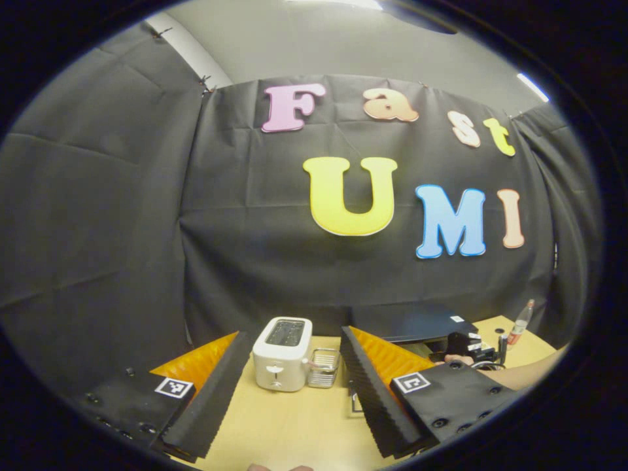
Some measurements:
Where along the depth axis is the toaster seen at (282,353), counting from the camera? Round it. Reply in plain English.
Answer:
The toaster seen at (282,353) sits about 0.40 metres away.
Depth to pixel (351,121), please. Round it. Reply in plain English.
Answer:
About 0.75 metres.
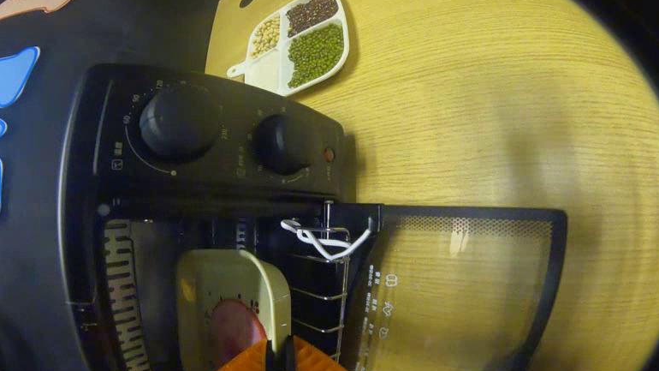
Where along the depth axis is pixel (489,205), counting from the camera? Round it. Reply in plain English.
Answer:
Pixel (489,205) sits about 0.16 metres away.
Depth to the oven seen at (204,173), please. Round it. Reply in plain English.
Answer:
About 0.12 metres.
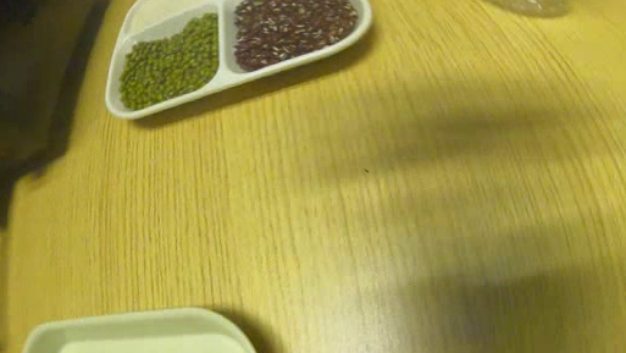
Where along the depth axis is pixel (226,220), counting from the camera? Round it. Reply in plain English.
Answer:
Pixel (226,220) sits about 0.17 metres away.
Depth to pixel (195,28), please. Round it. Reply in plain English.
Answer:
About 0.22 metres.
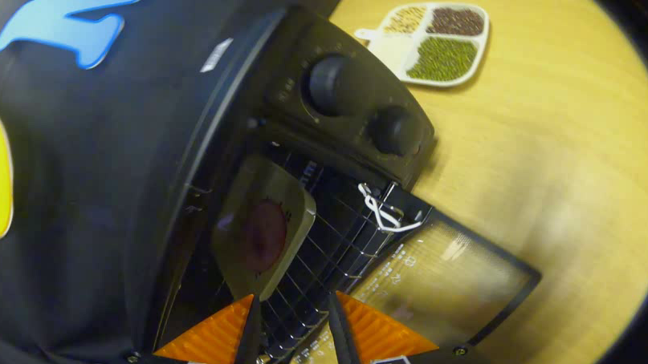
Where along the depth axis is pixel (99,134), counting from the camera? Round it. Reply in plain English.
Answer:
Pixel (99,134) sits about 0.27 metres away.
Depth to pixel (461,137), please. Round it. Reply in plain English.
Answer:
About 0.22 metres.
